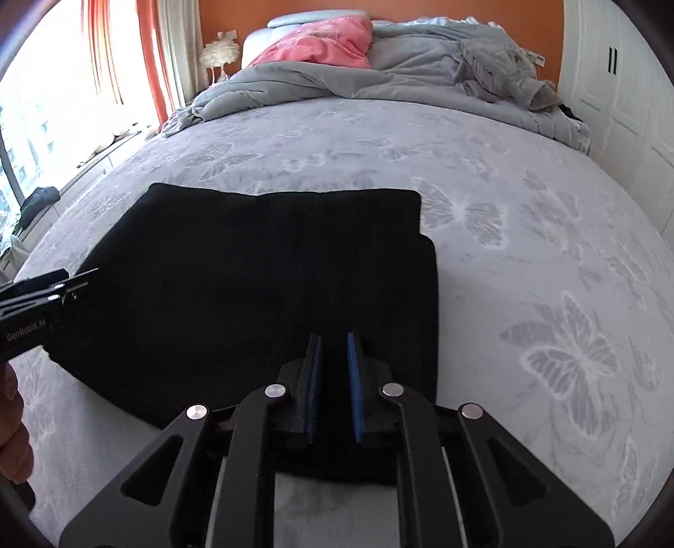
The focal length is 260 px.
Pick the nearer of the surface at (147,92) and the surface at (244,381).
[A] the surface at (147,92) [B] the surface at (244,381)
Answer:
[B] the surface at (244,381)
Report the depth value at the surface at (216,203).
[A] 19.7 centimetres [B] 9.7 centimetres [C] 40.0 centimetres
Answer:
[A] 19.7 centimetres
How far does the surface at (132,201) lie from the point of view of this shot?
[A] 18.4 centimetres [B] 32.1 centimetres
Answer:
[B] 32.1 centimetres
